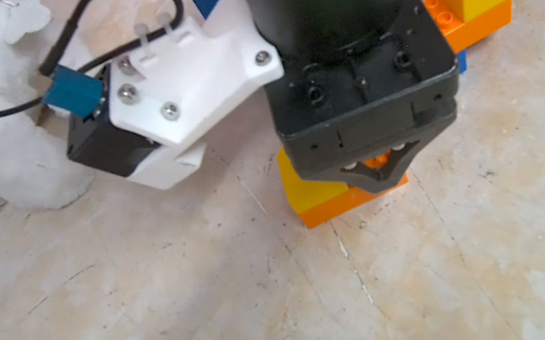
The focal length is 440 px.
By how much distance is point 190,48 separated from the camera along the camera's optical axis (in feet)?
0.559

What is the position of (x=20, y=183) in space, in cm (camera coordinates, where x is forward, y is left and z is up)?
(33.0, 16.5, -0.6)

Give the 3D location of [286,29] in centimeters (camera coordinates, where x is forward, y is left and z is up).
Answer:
(14.7, -0.6, 4.5)

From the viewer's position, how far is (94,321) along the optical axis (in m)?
0.293

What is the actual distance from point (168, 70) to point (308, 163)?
0.063 metres

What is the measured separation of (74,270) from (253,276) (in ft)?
0.424

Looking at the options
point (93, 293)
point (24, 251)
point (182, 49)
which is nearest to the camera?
point (182, 49)

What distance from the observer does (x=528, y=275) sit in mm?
202

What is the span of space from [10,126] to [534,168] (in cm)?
32.8

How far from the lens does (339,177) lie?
0.617ft

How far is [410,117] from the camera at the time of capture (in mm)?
153

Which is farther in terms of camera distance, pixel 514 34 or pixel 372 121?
pixel 514 34

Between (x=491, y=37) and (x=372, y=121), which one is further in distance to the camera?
(x=491, y=37)

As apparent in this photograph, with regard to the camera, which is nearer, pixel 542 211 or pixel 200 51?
pixel 200 51

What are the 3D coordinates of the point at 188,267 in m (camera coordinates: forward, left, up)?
(0.283, 0.047, -0.053)

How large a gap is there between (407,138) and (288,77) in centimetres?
4.9

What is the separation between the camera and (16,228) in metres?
0.360

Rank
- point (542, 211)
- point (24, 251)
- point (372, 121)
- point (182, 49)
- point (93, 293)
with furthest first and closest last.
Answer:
point (24, 251), point (93, 293), point (542, 211), point (182, 49), point (372, 121)

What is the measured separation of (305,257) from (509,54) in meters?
0.173

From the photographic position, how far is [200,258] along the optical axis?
28.3 centimetres

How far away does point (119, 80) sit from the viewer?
0.584 ft

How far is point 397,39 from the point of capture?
0.151 meters

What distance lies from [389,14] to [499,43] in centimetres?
16.2
